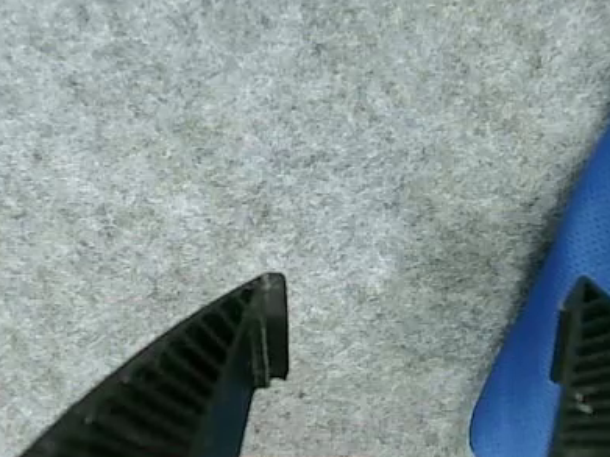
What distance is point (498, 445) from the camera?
0.185m

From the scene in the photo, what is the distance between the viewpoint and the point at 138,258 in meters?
0.185

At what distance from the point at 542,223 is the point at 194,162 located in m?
0.089

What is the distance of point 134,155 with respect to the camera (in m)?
0.174

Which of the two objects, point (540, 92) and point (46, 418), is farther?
point (46, 418)

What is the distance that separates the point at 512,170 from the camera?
17.4 centimetres

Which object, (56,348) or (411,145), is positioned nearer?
(411,145)

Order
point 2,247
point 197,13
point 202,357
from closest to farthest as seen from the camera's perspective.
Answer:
1. point 202,357
2. point 197,13
3. point 2,247

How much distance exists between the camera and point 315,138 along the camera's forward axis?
0.172 meters

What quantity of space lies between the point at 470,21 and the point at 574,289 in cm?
7.2

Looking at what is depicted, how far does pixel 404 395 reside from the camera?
0.659ft

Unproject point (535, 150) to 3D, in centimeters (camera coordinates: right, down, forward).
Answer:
(5.6, -1.9, 17.2)

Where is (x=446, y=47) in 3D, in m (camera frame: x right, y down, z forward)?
(0.033, -0.042, 0.163)

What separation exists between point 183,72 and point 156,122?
0.014m

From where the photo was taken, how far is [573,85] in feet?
0.544

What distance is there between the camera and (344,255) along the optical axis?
0.603 feet

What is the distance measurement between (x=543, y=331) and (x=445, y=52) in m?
0.072

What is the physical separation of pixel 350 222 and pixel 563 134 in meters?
0.056

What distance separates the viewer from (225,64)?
0.542 feet

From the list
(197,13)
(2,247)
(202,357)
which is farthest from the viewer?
(2,247)

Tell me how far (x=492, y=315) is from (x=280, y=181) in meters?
0.067

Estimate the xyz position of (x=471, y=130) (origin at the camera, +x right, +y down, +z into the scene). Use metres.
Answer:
(0.040, -0.024, 0.170)

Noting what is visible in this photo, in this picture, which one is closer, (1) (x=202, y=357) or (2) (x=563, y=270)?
(1) (x=202, y=357)
